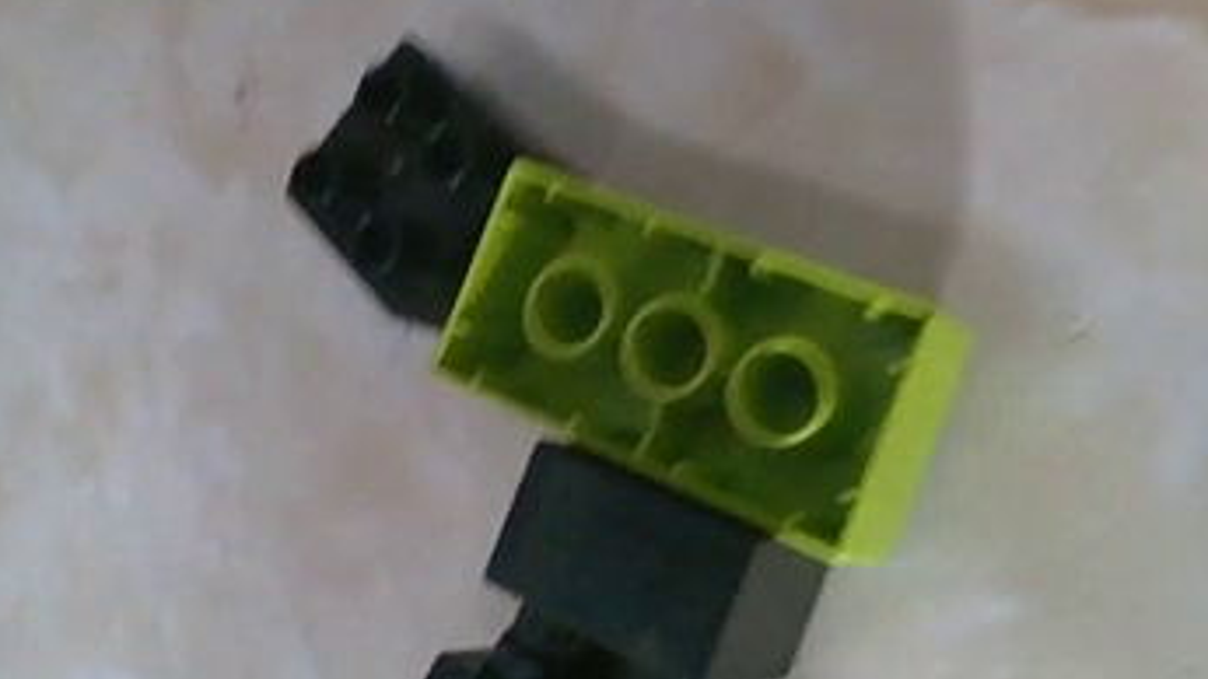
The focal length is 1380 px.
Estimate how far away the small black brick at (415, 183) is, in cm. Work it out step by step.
True span: about 3.0 cm
Endpoints: (351, 266), (481, 100)
Span in the image = sqrt((481 - 351)^2 + (266 - 100)^2) = 211 px
Depth = focal length * true span / span in the image = 1380 * 3.0 / 211 = 19.6 cm
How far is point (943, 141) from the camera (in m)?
0.187
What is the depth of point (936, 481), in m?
0.179
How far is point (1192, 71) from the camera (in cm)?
17.5
